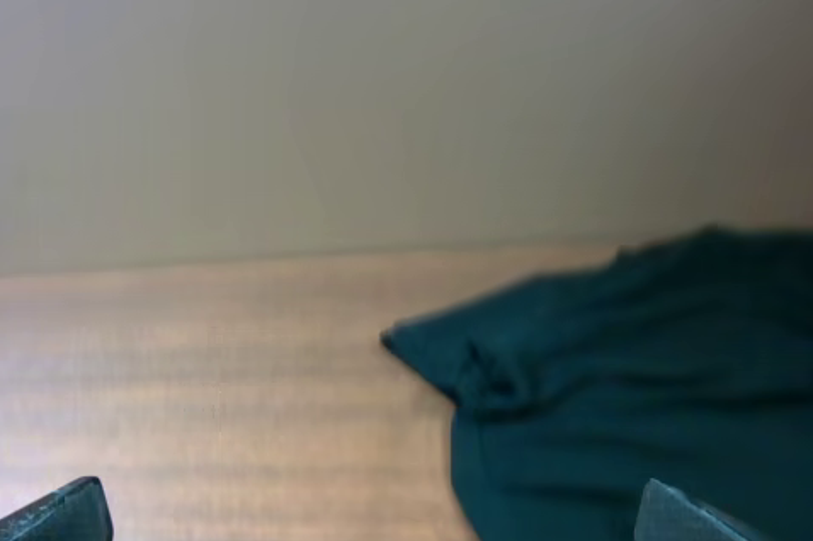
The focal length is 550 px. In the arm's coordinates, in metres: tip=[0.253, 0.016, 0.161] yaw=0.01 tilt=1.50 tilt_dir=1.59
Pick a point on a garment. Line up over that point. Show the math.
Garment: pixel (710, 366)
Where the gripper would land: below the image
Offset right in the image ≈ 0.210 m
Offset up in the image ≈ 0.252 m
Image right, in the arm's axes = (cos(yaw), sin(yaw)) = (cos(0.01), sin(0.01)) = (1.000, 0.010)
Image up, in the arm's axes = (-sin(yaw), cos(yaw)) = (-0.010, 1.000)
Move = offset right × image right + offset up × image up = 0.210 × (1.000, 0.010) + 0.252 × (-0.010, 1.000) = (0.207, 0.254) m
Goal = tip + move = (0.253, 0.016) + (0.207, 0.254) = (0.460, 0.270) m
Length of the move = √(0.207² + 0.254²) = 0.328 m
Lined up before moving (within 0.02 m)? 0.328 ≥ 0.02, so no
